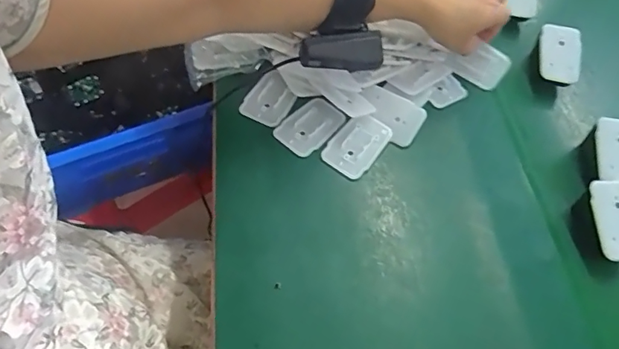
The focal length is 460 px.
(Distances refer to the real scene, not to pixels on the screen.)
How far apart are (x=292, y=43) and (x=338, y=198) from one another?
0.177 metres

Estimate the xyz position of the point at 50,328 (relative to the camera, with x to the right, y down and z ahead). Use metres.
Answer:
(-0.151, 0.090, 0.270)

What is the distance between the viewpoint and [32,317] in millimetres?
252

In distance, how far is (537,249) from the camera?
0.401 meters

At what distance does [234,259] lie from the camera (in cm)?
38.1

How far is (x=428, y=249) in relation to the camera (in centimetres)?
39.6

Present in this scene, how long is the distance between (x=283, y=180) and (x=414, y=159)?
0.425 ft

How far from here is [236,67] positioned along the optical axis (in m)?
0.475

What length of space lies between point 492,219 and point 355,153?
5.42 inches

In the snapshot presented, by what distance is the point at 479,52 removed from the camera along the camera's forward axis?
488mm

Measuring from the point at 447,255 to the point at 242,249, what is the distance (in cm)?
17.3

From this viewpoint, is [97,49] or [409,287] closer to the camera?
[97,49]

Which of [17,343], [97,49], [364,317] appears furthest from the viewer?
[364,317]

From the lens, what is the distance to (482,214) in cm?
41.9

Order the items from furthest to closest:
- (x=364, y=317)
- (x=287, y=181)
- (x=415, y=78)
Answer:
(x=415, y=78) > (x=287, y=181) > (x=364, y=317)

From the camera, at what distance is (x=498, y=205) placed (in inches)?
16.68

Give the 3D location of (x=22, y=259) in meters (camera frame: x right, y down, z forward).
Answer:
(-0.154, 0.046, 0.247)

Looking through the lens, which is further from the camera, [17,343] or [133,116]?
[133,116]

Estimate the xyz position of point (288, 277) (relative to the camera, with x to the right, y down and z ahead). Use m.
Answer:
(-0.017, 0.084, 0.377)

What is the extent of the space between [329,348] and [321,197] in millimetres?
130

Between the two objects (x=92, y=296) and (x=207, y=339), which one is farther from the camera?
(x=207, y=339)

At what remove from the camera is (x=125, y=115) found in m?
0.676

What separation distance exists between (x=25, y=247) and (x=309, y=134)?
261 mm
